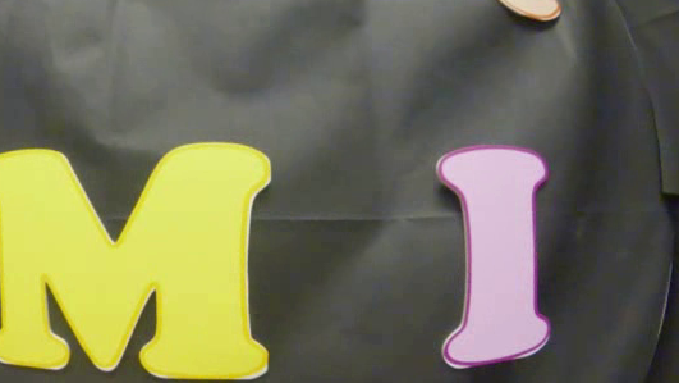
d(the spot at x=229, y=314, the spot at x=343, y=90) (metres) = 0.325
spatial distance the spot at x=476, y=377 to the spot at x=376, y=153 (metres) = 0.347
greater camera distance (the spot at x=229, y=314, the spot at x=376, y=153) = spot at x=376, y=153
the spot at x=186, y=251 depth (from camera) (metres) = 0.407
depth of the spot at x=476, y=377 (metres) = 0.468
